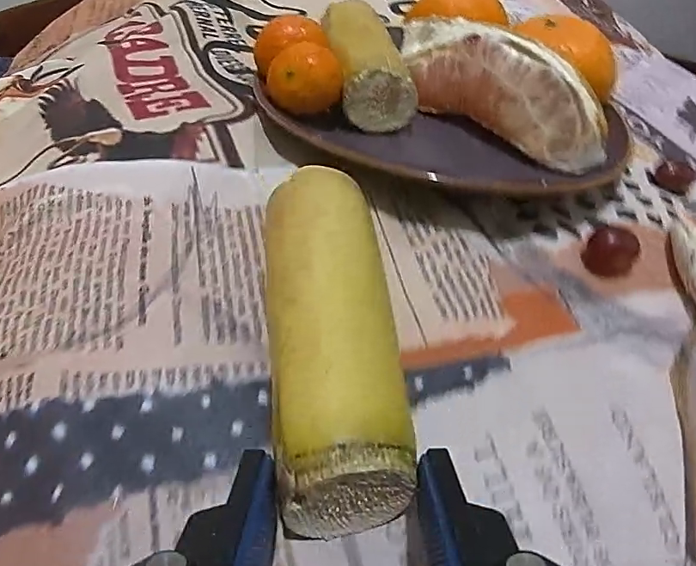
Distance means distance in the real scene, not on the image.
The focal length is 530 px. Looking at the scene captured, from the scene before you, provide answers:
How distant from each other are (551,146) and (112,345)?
19.5 cm

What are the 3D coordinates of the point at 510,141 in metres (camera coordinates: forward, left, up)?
(0.235, -0.076, 0.067)

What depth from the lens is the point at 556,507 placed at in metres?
0.128

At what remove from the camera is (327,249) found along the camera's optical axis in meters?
0.147

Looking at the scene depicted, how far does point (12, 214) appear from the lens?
18.0cm

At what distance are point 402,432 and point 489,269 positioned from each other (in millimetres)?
97

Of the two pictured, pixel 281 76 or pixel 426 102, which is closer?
pixel 281 76

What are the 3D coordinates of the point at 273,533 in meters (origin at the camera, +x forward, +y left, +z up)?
(0.099, 0.015, -0.051)

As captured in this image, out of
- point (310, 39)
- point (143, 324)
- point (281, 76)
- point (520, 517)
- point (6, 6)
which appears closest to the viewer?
point (520, 517)

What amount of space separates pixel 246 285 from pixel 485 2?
0.213 metres

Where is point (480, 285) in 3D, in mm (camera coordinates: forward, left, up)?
(189, -48, 0)

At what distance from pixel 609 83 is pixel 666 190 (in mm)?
64

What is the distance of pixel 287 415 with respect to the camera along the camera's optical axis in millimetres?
120

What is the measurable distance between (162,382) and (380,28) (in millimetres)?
212

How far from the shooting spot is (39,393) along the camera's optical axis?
13.1 centimetres

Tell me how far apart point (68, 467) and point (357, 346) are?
0.083 meters

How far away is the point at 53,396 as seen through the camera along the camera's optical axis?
0.431ft

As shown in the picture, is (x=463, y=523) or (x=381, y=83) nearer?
(x=463, y=523)

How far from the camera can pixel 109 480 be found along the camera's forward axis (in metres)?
0.118

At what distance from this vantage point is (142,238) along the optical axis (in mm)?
181

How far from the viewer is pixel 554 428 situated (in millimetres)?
147

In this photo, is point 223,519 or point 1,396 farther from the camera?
point 1,396

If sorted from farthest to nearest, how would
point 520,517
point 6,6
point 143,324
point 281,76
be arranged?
point 6,6
point 281,76
point 143,324
point 520,517
